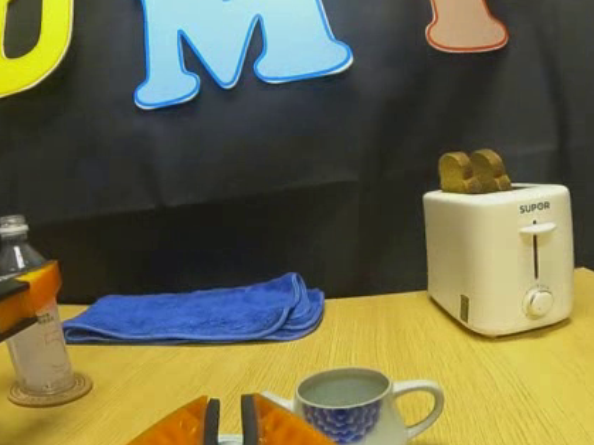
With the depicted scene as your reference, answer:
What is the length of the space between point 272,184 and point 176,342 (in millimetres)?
289

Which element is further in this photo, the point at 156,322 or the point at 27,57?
the point at 27,57

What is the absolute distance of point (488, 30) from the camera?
62.9 cm

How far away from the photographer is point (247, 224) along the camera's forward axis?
0.670 m

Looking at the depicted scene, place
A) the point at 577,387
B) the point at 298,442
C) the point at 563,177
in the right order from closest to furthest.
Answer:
the point at 298,442, the point at 577,387, the point at 563,177

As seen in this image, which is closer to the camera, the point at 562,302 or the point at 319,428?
the point at 319,428

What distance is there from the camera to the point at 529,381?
0.325 metres

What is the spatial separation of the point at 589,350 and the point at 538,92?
0.472 metres

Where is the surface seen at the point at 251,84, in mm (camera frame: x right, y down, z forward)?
(-64, -236, 651)

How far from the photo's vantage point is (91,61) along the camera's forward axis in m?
0.664

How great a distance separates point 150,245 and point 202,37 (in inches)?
15.23

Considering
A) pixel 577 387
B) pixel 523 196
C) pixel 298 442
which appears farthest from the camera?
pixel 523 196

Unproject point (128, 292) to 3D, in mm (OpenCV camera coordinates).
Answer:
(-275, 135, 703)

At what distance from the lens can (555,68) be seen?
62.2cm

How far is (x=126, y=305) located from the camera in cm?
61.7

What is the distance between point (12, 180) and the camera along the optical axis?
0.684 metres

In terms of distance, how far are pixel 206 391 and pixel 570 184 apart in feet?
2.042

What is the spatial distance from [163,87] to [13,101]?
301 mm

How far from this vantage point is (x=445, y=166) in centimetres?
54.3

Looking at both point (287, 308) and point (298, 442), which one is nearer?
point (298, 442)

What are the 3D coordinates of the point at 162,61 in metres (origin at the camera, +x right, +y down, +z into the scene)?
(-0.208, -0.291, 0.655)

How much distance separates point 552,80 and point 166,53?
63.2 cm

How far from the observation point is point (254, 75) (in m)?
0.650
